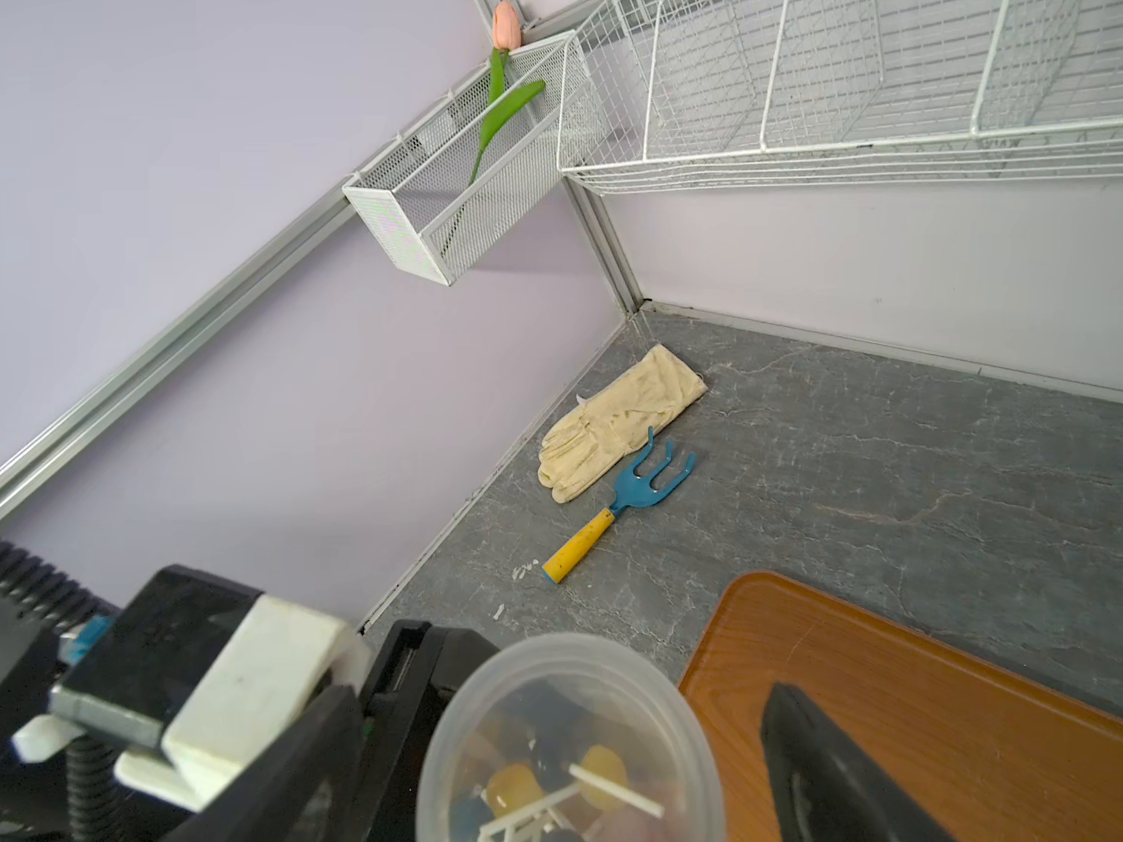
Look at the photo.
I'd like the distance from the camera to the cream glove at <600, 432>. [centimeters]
68.0

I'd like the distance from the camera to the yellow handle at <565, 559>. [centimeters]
57.4

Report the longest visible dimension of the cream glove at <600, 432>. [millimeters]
244

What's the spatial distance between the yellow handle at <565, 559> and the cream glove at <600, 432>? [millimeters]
180

